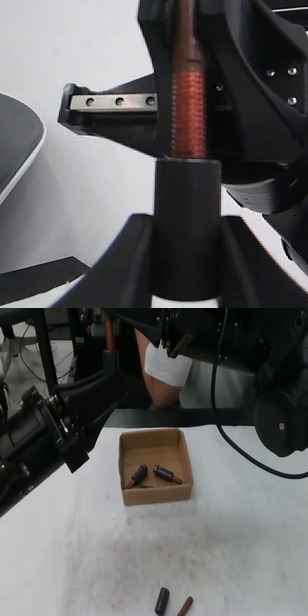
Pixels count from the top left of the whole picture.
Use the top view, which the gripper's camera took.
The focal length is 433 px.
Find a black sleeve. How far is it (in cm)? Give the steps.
Location: (188, 224)
Opposite edges: (186, 159), (186, 301)
Apparent size = 301 - 159 = 142 px
Real size ~ 3.3 cm
Distance = focal length * real size / apparent size = 433 * 3.3 / 142 = 10.1 cm
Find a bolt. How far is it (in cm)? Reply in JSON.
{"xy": [188, 110], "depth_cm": 11.2}
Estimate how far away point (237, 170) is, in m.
0.18
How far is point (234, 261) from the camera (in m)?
0.09
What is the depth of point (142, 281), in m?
0.09
